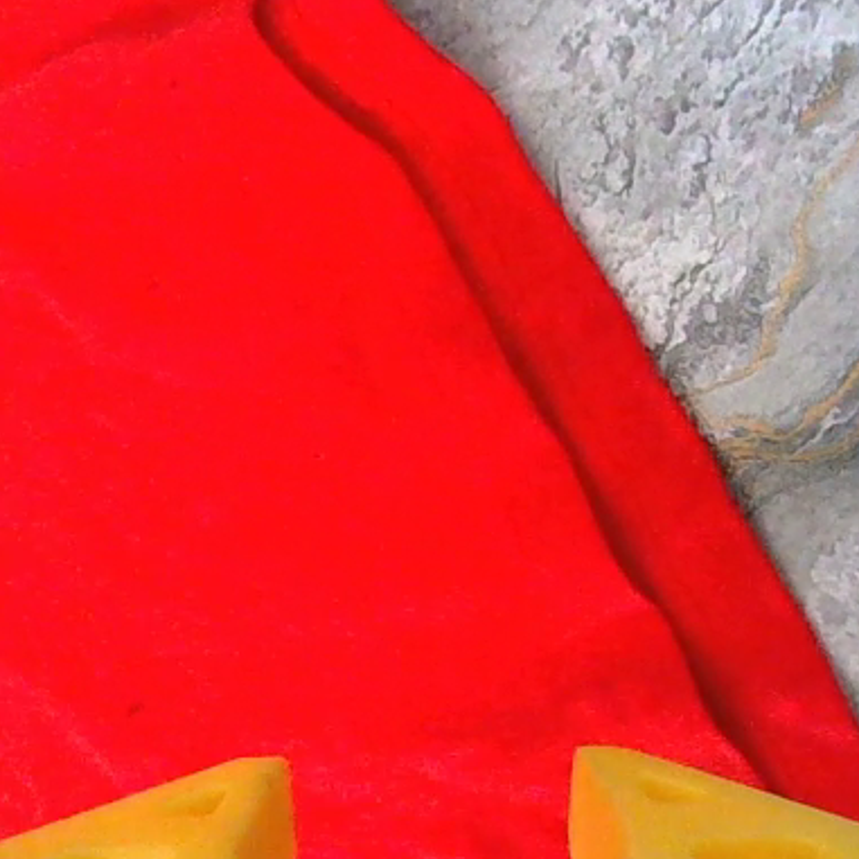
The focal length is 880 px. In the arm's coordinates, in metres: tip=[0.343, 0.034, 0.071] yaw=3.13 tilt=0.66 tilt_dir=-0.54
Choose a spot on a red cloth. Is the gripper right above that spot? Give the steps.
Red cloth: at (181, 404)
Spot straight below the gripper: (621, 648)
Gap right in the image ≈ -0.094 m
Gap up in the image ≈ 0.036 m
Image right, in the arm's axes = (cos(yaw), sin(yaw)) = (cos(3.13), sin(3.13)) = (-1.000, 0.012)
Image up, in the arm's axes = (-sin(yaw), cos(yaw)) = (-0.012, -1.000)
Move = gap right · image right + gap up · image up = -0.094 · (-1.000, 0.012) + 0.036 · (-0.012, -1.000) = (0.094, -0.037) m
Target = tip + move = (0.343, 0.034) + (0.094, -0.037) = (0.437, -0.003) m
Distance to move = √(0.094² + (-0.037)²) = 0.101 m
Lined up (within 0.02 m)? 0.101 ≥ 0.02, so no
